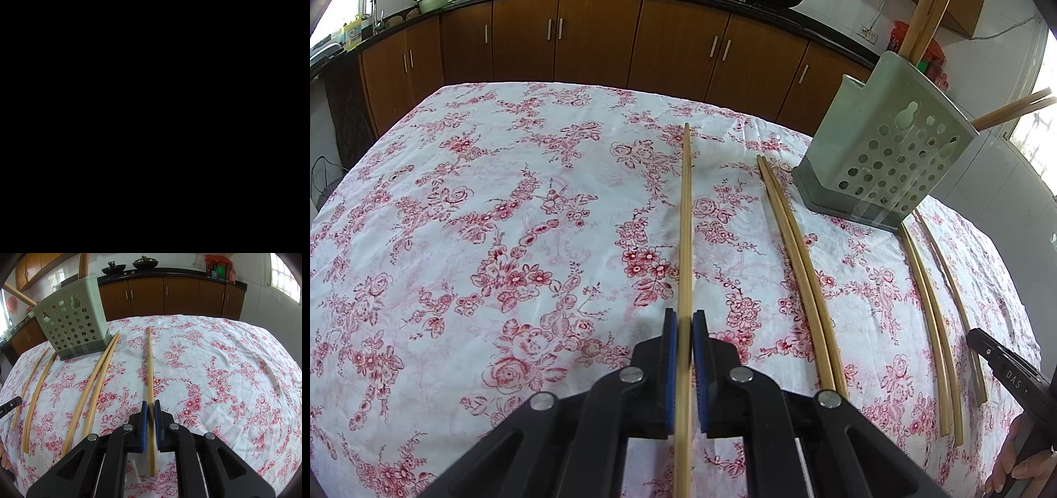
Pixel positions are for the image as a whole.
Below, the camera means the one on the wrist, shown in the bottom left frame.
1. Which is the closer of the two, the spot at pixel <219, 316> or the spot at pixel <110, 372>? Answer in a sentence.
Pretty sure it's the spot at pixel <110, 372>.
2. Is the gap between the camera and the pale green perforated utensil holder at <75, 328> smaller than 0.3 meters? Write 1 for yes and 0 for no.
1
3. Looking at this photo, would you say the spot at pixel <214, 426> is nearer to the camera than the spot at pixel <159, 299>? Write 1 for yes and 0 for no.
1
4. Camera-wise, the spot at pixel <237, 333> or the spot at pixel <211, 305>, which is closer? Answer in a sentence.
The nearer one is the spot at pixel <237, 333>.
